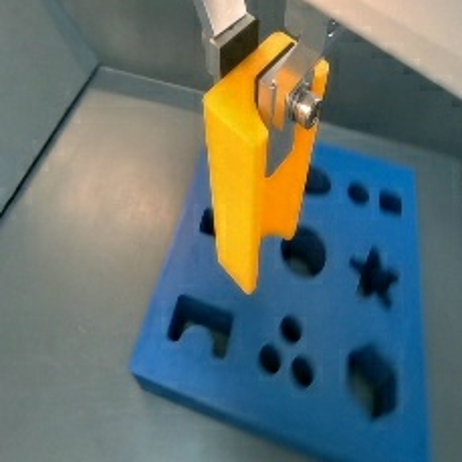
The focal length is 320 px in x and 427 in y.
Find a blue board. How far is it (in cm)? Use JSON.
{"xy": [325, 358], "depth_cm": 25.4}
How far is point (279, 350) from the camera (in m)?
0.26
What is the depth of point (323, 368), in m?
0.25
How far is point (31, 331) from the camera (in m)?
0.31
